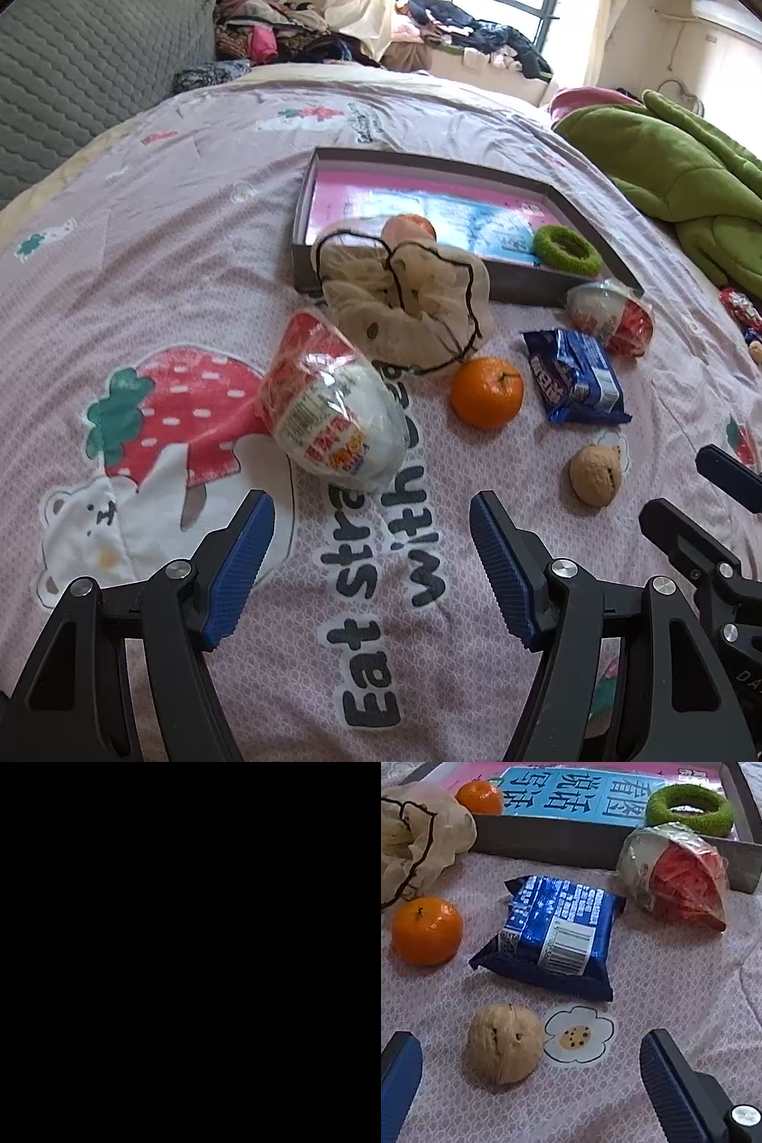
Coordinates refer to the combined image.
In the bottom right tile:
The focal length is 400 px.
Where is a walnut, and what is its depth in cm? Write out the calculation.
Position in the image: (505, 1044)
Endpoints: (466, 1042), (542, 1052)
Size in the image = √((542 - 466)² + (1052 - 1042)²) = 77 px
Physical size ≈ 3.2 cm
Distance = focal length · physical size / size in the image = 400 · 3.2 / 77 = 16.6 cm
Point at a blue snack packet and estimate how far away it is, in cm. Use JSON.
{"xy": [558, 933], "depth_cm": 18.6}
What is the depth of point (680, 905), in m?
0.196
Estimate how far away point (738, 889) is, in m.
0.243
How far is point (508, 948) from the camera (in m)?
0.185
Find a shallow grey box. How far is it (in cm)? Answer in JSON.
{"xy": [603, 852], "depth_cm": 25.6}
